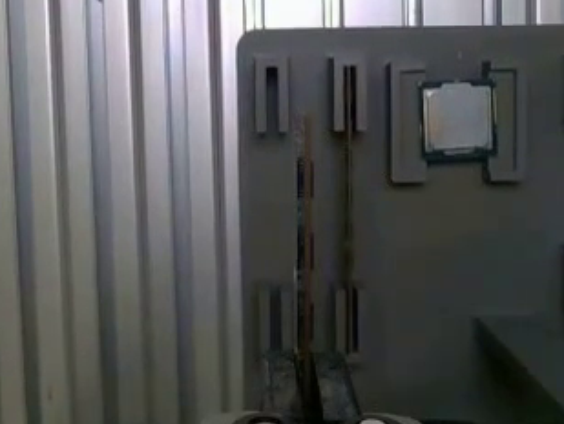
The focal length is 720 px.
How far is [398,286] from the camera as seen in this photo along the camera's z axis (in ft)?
1.192

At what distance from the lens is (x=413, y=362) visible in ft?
1.211

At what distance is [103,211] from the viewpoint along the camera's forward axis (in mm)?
358

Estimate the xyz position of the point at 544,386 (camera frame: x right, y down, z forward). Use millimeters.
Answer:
(100, 66, 284)

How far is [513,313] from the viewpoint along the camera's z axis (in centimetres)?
36.8

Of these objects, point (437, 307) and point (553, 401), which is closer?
point (553, 401)

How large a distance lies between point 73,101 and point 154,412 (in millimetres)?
162

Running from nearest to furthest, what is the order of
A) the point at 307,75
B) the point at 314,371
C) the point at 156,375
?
the point at 314,371 < the point at 307,75 < the point at 156,375

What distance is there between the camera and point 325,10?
0.346m

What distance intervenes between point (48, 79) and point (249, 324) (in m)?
0.156

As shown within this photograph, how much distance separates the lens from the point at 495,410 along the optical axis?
1.228 ft

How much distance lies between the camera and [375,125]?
349mm

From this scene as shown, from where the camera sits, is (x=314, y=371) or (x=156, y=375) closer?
(x=314, y=371)

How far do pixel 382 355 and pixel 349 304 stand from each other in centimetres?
3.7

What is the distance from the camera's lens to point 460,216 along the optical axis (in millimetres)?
359

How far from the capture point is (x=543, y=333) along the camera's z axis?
1.126ft

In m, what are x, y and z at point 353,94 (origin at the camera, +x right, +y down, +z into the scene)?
(0.034, -0.056, 0.342)

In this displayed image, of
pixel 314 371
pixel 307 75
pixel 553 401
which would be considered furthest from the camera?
pixel 307 75

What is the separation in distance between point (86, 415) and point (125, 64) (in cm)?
17.9

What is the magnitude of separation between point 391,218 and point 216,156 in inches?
3.59

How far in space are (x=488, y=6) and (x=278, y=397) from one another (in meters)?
0.269

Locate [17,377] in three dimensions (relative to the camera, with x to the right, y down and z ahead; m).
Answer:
(-0.135, 0.084, 0.369)
